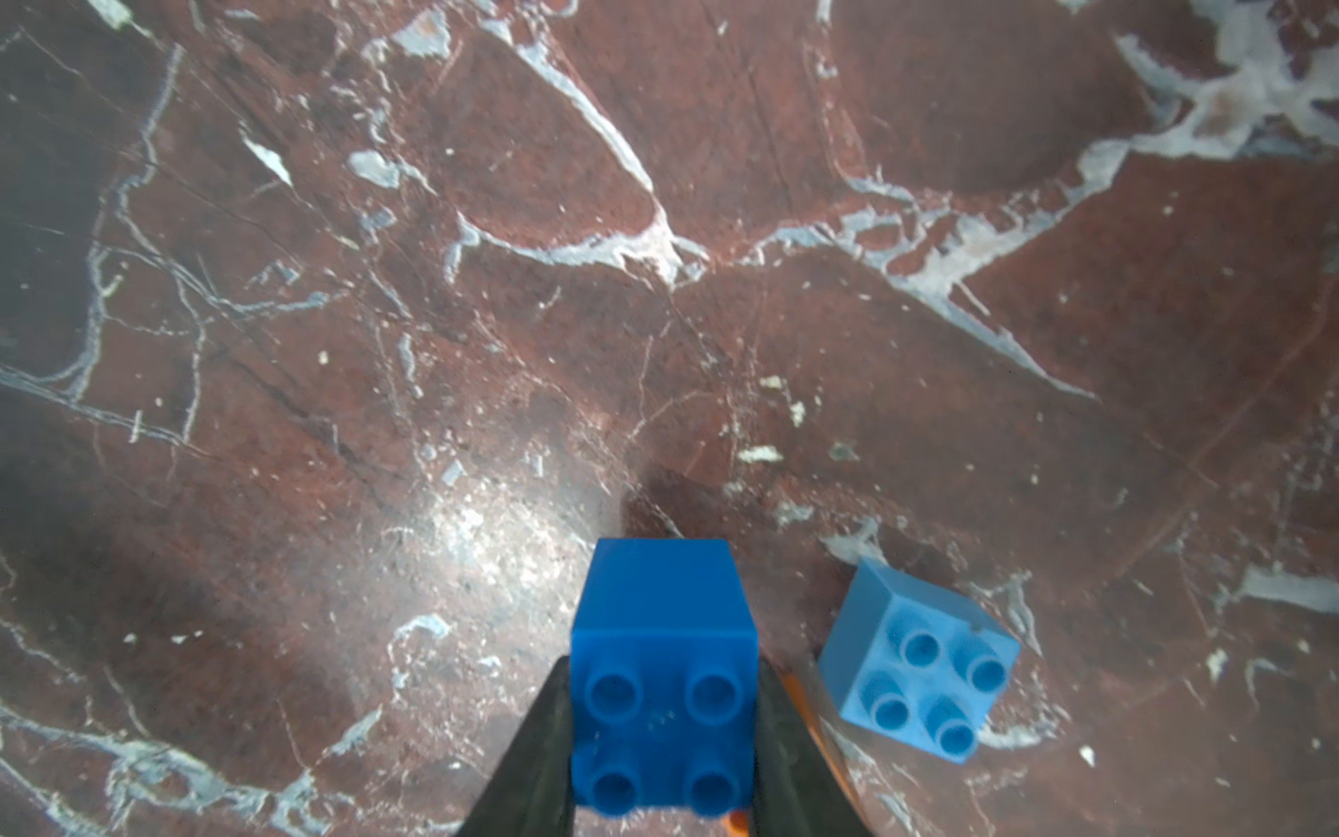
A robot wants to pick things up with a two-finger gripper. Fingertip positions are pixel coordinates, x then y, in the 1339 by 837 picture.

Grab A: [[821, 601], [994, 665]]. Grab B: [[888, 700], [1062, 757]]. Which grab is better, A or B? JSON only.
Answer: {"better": "A", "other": "finger_hits_object"}

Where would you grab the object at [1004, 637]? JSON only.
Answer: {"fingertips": [[872, 745], [935, 538]]}

